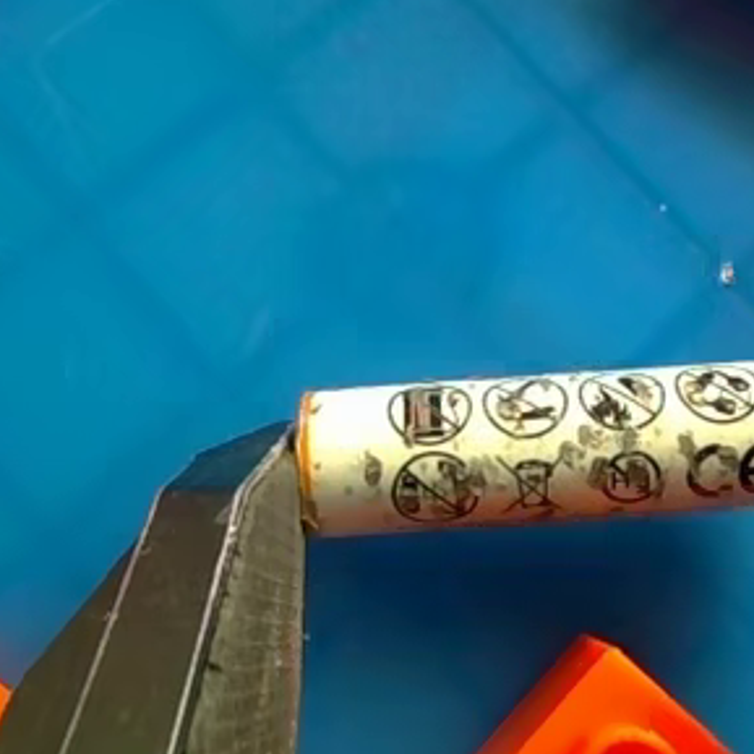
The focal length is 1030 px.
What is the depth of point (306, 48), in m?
0.12
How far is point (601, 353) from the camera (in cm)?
11.0
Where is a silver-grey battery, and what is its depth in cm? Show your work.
Location: (559, 447)
Opposite edges: (555, 375), (566, 521)
Size in the image = √((566 - 555)² + (521 - 375)²) = 146 px
Actual size ≈ 1.4 cm
Distance from the camera = focal length · actual size / size in the image = 1030 · 1.4 / 146 = 9.9 cm
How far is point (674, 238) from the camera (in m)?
0.11
